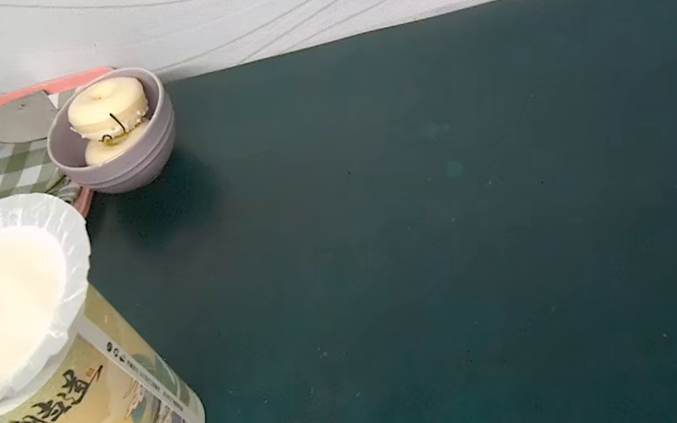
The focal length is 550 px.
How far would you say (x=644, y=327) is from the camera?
0.354 metres

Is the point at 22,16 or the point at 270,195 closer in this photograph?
the point at 270,195

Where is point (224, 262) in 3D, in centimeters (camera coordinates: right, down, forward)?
(-9.6, 4.0, 44.9)

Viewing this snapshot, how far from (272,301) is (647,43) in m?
0.359

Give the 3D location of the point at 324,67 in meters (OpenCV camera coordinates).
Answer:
(-0.018, -0.131, 0.566)

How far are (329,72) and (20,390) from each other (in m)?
0.414

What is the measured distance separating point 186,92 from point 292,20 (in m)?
0.133

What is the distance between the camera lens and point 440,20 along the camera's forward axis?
56.9 centimetres

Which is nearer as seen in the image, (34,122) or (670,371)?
(670,371)

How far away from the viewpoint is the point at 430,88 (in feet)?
1.696

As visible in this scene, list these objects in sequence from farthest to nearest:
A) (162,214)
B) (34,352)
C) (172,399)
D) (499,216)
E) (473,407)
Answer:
1. (162,214)
2. (499,216)
3. (473,407)
4. (172,399)
5. (34,352)

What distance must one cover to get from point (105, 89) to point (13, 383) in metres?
0.358

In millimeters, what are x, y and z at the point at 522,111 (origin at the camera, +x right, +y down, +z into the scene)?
(144, -73, 478)

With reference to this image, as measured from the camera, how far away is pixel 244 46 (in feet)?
1.966

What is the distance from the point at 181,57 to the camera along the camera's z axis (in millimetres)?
606

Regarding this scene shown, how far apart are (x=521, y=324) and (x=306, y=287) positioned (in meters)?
0.151

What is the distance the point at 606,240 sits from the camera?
1.294ft

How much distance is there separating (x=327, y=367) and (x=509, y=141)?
0.223m

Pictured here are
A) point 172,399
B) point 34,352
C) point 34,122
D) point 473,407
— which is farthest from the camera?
point 34,122

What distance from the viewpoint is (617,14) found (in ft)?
1.705

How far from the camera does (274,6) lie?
57.1 centimetres

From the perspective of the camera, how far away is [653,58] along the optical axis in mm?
482

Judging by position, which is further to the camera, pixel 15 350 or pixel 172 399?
pixel 172 399
